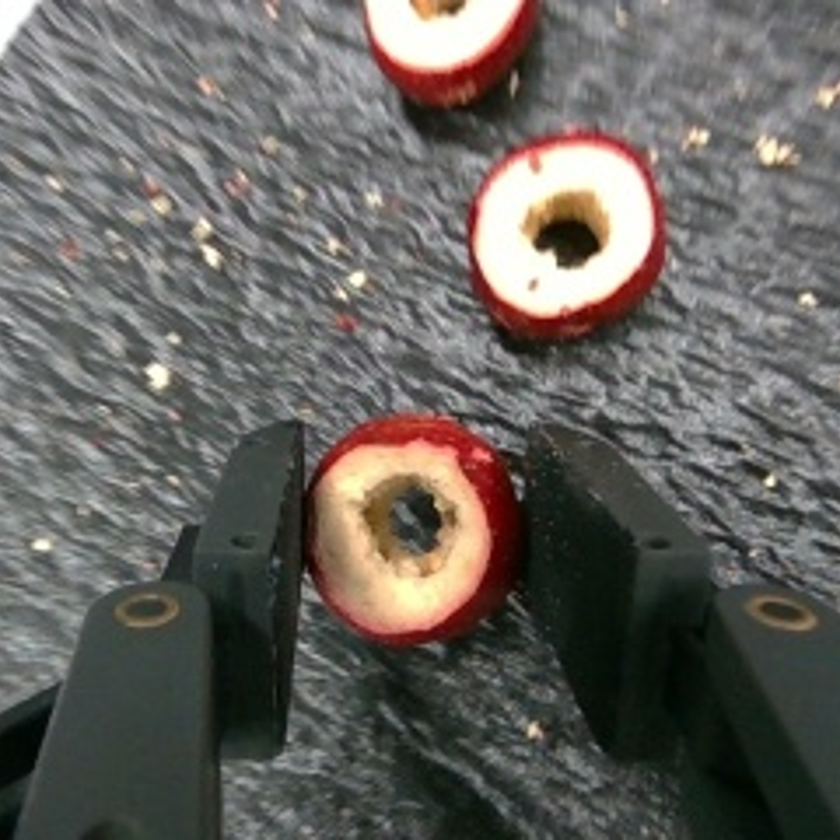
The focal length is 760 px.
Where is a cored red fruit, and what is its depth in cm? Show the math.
Location: (446, 43)
Edge pixels: (376, 54), (519, 54)
Span in the image = 519 - 376 = 143 px
Physical span: about 2.3 cm
Distance from the camera = focal length * physical span / span in the image = 760 * 2.3 / 143 = 12.2 cm
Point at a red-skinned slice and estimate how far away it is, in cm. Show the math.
Location: (404, 589)
Edge pixels: (414, 414), (414, 642)
Span in the image = 642 - 414 = 228 px
Physical span: about 2.8 cm
Distance from the camera = focal length * physical span / span in the image = 760 * 2.8 / 228 = 9.3 cm
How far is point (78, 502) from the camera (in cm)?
14.7
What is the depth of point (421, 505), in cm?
11.0
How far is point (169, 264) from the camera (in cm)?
14.9
